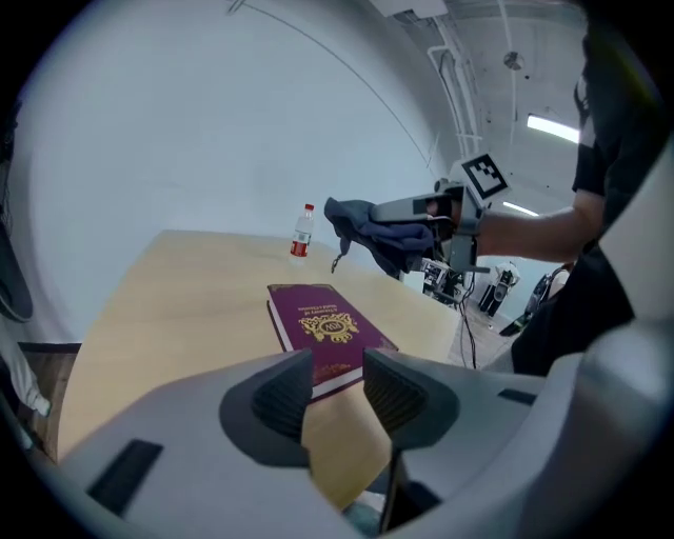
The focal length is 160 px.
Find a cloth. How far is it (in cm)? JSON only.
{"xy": [396, 245], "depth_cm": 20.5}
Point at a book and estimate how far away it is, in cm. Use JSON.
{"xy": [312, 317], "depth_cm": 25.3}
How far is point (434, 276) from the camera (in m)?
2.930
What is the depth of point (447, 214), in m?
0.174
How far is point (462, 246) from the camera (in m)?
0.173
